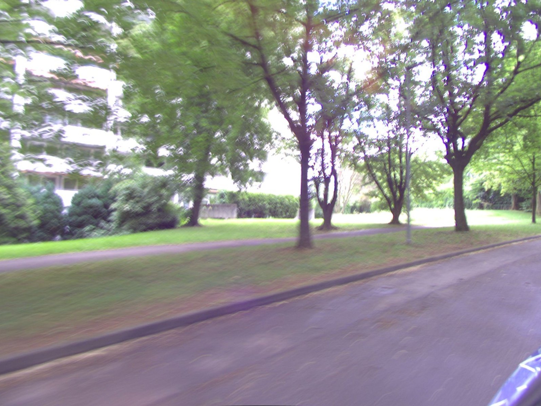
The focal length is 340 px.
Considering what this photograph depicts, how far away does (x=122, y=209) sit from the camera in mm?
19712

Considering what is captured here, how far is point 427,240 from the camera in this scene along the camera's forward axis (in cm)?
1242

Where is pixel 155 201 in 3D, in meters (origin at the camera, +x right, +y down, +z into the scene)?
(-7.12, -0.12, 20.50)

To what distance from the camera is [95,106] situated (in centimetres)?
558

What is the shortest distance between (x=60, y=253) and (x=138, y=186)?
11202mm

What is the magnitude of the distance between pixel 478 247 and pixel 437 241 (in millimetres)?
1676

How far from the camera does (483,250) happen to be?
10.2 m

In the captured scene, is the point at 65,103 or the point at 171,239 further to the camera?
the point at 171,239

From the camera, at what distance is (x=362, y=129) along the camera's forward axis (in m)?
27.0

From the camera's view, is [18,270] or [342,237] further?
[342,237]

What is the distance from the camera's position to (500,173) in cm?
2478

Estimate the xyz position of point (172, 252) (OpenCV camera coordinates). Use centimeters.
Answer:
(-316, 155, 1076)

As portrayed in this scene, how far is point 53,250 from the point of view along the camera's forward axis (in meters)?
10.8

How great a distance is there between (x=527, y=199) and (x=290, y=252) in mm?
52623

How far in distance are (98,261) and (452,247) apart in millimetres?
10329

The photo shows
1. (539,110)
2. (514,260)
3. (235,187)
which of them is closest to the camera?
(514,260)

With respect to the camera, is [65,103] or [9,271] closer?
[65,103]

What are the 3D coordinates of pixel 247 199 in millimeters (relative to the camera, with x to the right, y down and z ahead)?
(-1733, -258, 25029)

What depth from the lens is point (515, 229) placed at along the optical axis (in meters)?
15.6

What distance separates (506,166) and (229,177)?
19.3m

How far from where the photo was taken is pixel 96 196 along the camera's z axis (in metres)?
21.1

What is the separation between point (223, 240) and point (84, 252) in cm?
550

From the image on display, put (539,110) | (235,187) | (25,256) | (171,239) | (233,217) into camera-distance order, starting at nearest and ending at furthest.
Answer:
(25,256)
(171,239)
(539,110)
(235,187)
(233,217)
